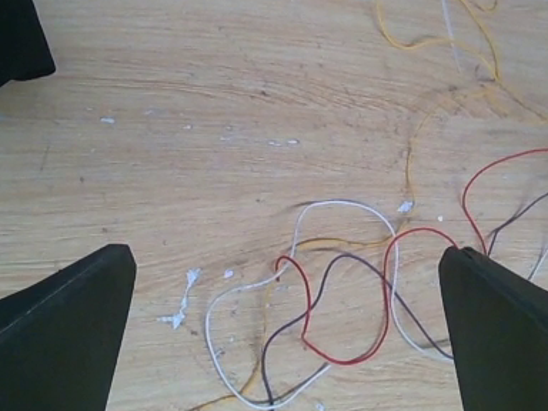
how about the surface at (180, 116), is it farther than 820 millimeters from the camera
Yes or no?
No
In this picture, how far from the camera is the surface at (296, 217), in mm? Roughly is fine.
397
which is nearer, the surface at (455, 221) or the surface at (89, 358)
surface at (89, 358)
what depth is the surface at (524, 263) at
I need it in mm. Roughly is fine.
482
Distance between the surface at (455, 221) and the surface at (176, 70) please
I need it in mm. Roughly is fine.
254
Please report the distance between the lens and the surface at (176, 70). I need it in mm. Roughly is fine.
386
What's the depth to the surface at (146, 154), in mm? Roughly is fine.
362
